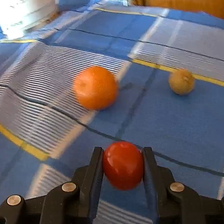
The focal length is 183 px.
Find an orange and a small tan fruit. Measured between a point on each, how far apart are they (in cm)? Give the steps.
Orange: pixel (96, 88), depth ≈ 15.6 cm
Small tan fruit: pixel (181, 82), depth ≈ 17.0 cm
Difference across the image ≈ 8.1 cm
Depth difference = 17.0 - 15.6 = 1.4 cm
Total distance = √(difference across the image² + depth difference²) = √(8.1² + 1.4²) = 8.2 cm
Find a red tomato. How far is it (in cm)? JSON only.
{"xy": [123, 169], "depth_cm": 10.2}
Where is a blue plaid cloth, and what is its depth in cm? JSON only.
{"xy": [185, 134], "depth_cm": 15.0}
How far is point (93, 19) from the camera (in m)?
0.325
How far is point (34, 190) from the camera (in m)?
0.120
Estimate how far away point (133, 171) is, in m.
0.102
